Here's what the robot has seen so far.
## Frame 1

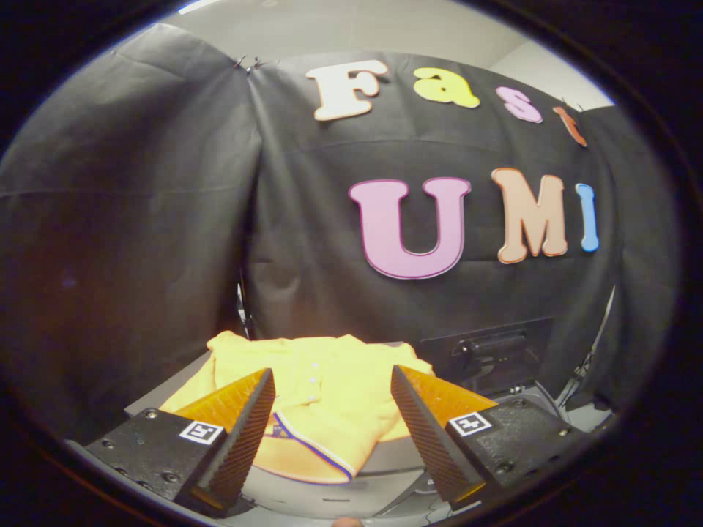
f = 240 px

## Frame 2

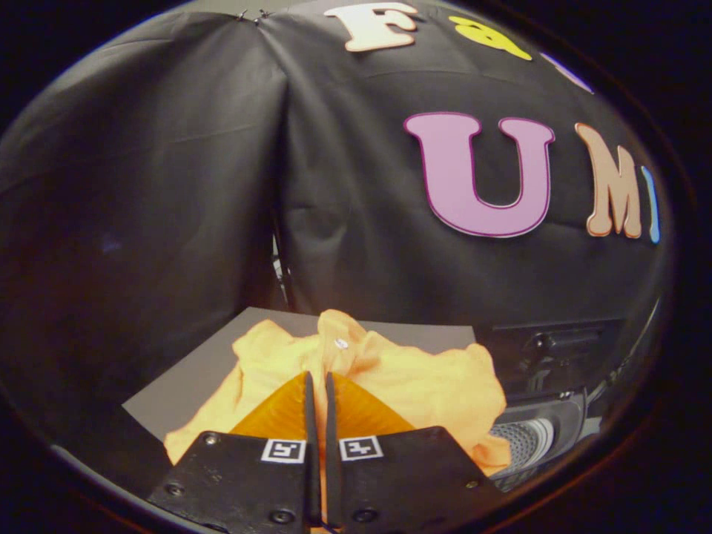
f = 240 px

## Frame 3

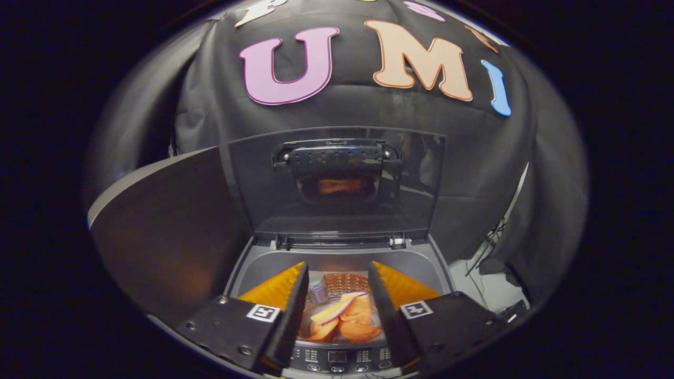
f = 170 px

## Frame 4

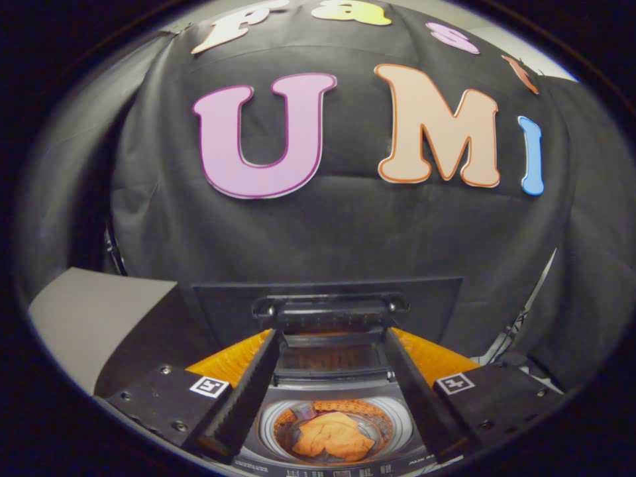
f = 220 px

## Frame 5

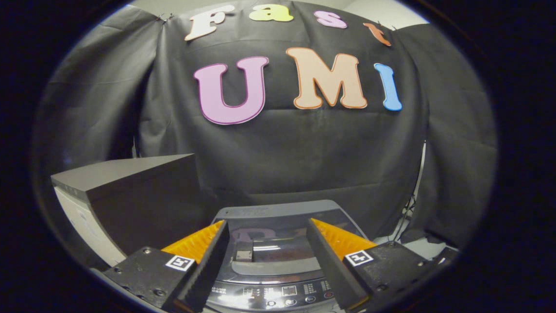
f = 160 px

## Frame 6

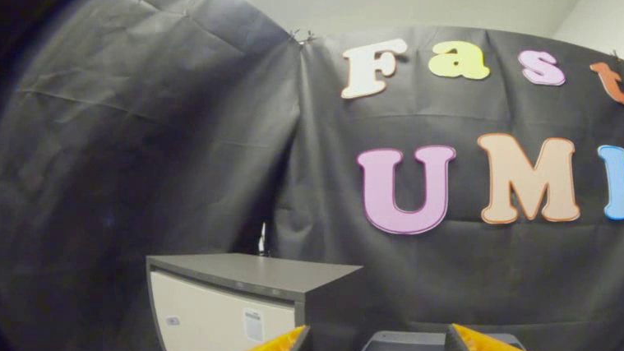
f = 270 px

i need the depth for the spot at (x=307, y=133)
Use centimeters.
It's about 97.7 cm away.
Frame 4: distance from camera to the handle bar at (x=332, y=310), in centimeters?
Around 23.4 cm.
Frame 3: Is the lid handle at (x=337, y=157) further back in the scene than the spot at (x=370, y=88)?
no
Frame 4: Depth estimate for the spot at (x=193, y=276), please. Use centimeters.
The camera is 52.5 cm from the spot at (x=193, y=276).
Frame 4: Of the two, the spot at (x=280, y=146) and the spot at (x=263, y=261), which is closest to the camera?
Looks like the spot at (x=280, y=146).
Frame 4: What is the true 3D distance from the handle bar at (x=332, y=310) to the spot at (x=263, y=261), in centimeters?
~29.6 cm
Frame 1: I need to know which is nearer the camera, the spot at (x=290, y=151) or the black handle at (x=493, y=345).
The black handle at (x=493, y=345), by the look of it.
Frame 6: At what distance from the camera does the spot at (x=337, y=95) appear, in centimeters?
Roughly 99.0 cm from the viewpoint.
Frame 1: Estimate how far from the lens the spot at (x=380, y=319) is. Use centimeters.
The spot at (x=380, y=319) sits about 66.6 cm away.
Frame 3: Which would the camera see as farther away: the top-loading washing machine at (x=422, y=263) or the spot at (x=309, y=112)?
The spot at (x=309, y=112) is the farther one.
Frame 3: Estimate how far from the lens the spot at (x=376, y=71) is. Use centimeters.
31.4 cm from the camera.
